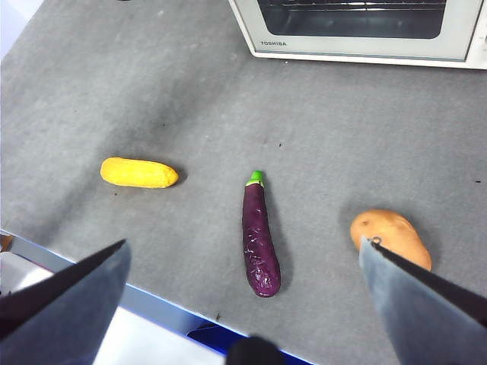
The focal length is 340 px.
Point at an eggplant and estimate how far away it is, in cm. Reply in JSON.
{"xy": [259, 239], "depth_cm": 41.1}
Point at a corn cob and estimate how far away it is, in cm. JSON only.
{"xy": [138, 172], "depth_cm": 50.5}
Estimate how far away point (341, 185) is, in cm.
44.6
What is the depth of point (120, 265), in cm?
11.8
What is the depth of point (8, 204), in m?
0.620
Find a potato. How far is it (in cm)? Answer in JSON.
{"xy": [389, 236], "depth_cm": 35.2}
